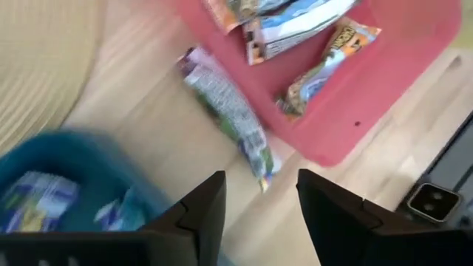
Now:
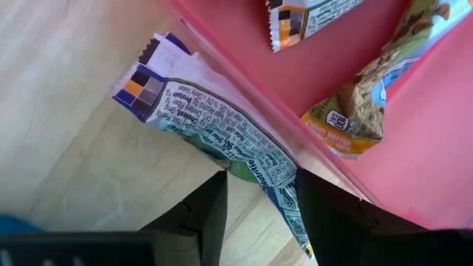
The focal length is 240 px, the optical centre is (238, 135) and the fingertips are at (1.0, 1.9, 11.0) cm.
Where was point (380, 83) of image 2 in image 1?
[305, 89]
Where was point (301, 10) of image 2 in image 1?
[262, 44]
